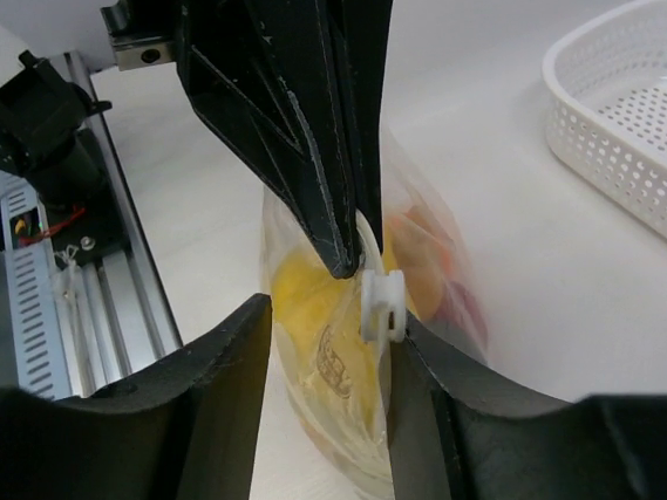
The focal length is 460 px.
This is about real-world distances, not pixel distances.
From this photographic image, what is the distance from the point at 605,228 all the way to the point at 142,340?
1.380 ft

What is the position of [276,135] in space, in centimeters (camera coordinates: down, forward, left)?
(-3.4, 13.6, 1.7)

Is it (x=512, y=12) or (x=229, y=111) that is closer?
(x=229, y=111)

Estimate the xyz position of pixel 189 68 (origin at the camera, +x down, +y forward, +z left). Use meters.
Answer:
(-0.055, 0.138, 0.044)

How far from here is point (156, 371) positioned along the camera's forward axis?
0.085 metres

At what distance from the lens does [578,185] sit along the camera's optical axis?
1.445 ft

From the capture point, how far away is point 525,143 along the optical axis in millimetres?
478

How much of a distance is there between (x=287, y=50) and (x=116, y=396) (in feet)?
0.262

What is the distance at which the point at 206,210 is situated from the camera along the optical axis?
0.471m

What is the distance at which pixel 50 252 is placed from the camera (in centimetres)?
45.5

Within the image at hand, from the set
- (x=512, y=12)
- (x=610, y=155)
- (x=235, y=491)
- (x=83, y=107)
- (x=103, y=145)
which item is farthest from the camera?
(x=512, y=12)

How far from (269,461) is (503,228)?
0.280 m

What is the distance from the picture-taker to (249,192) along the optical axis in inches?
18.87

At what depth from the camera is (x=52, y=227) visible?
46.0 cm

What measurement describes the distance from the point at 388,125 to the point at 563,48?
0.607 feet

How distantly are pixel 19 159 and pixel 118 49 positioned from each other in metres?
0.336

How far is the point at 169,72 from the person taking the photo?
24.41 inches

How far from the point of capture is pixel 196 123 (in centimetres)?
55.1

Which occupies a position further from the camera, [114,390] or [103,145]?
[103,145]

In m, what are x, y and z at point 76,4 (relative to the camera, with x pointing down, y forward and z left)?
(-0.346, 0.631, 0.361)

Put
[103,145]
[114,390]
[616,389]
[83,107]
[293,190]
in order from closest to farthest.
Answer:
[114,390] → [293,190] → [616,389] → [83,107] → [103,145]
